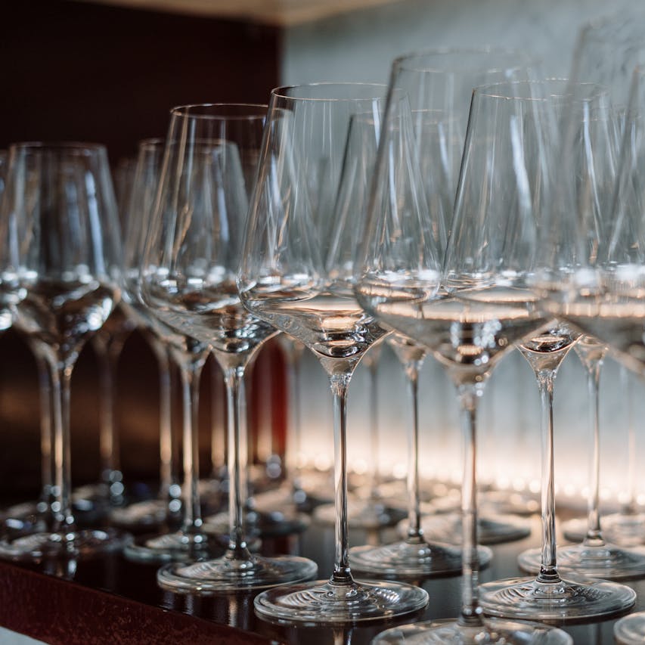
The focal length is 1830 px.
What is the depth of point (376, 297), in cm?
75.3
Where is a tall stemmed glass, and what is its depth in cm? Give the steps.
Location: (320, 296)
Endpoints: (308, 87), (336, 621)
Span in the image = sqrt((336 - 308)^2 + (621 - 87)^2) = 535 px
Physical span: about 24.3 cm
Distance from the camera = focal length * physical span / span in the image = 1830 * 24.3 / 535 = 83.1 cm
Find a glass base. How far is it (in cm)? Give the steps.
Location: (473, 634)
Endpoints: (373, 639), (566, 634)
Span in the image = sqrt((566 - 373)^2 + (639 - 634)^2) = 193 px
Physical span: about 7.8 cm
Distance from the camera = focal length * physical span / span in the image = 1830 * 7.8 / 193 = 74.0 cm
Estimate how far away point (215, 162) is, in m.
0.94
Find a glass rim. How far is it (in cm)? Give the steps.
Location: (457, 51)
Endpoints: (393, 62), (536, 56)
Span in the image = sqrt((536 - 393)^2 + (62 - 56)^2) = 143 px
Physical span: about 6.1 cm
Distance from the camera = focal length * physical span / span in the image = 1830 * 6.1 / 143 = 78.1 cm
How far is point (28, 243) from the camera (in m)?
1.07
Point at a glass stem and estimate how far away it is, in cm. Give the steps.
Location: (470, 506)
Endpoints: (469, 626), (472, 379)
Span in the image = sqrt((472 - 469)^2 + (626 - 379)^2) = 247 px
Physical span: about 9.9 cm
Distance from the camera = focal length * physical span / span in the image = 1830 * 9.9 / 247 = 73.3 cm
